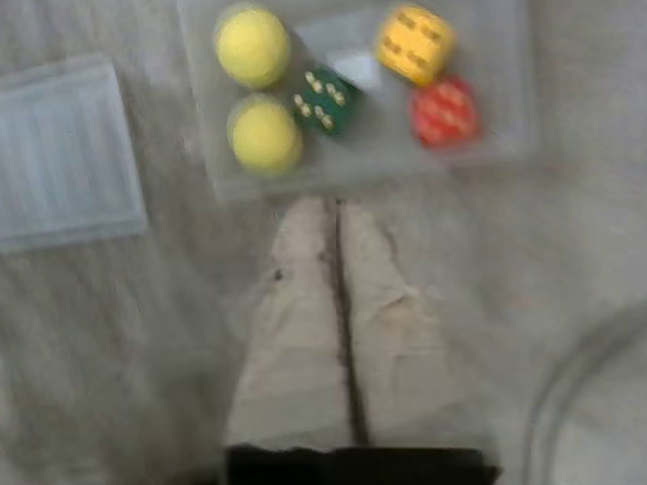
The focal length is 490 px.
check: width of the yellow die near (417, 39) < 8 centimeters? yes
